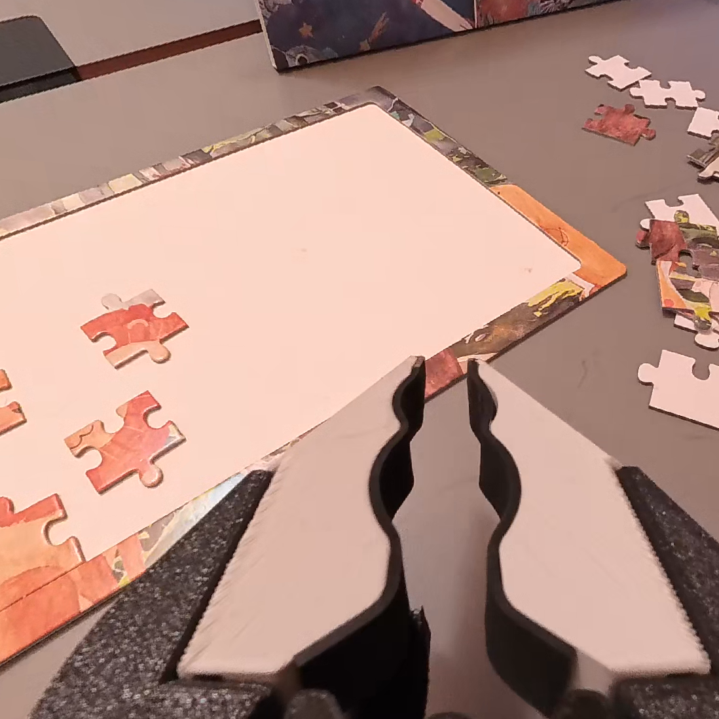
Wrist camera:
The puzzle tray near 234,222 is how far from the camera, in cm? Answer in JSON.
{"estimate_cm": 29.4}

I'd like to know the distance between the puzzle tray near 234,222 and the surface at 579,649. Give it in cm. Answer in JSON.
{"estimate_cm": 27.1}

Distance of the surface at 105,211 from the lens, in cm? Answer in JSON.
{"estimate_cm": 31.1}

Which sits further from the lens, the surface at 579,649 or the surface at 47,46? Answer in JSON.
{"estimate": "surface at 47,46"}

Which is the closer of the two, the surface at 541,336 or the surface at 282,711? Answer in JSON.
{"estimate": "surface at 282,711"}

